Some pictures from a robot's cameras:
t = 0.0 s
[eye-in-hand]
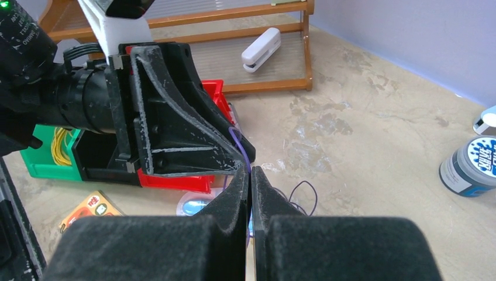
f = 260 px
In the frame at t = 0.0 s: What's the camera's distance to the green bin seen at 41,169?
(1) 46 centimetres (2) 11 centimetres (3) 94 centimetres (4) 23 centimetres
1
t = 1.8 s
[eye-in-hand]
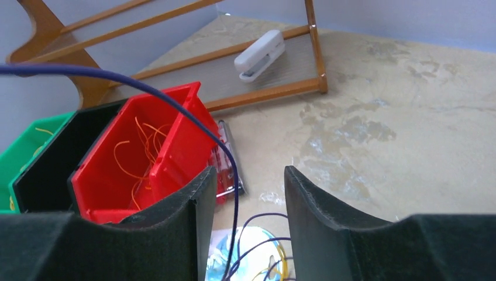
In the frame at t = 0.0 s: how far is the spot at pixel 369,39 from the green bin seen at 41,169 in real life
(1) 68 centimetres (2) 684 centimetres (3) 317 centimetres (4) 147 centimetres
1
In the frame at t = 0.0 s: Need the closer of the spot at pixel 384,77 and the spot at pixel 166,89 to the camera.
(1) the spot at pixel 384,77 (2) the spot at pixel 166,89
2
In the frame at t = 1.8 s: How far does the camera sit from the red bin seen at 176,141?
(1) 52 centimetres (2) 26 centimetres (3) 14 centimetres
2
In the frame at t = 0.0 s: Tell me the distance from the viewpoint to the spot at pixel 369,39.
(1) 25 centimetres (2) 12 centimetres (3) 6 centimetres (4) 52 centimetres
4
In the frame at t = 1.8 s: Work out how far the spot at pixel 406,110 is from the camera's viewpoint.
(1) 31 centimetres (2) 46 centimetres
1
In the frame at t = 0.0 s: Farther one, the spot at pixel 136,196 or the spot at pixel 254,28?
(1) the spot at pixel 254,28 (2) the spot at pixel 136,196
1
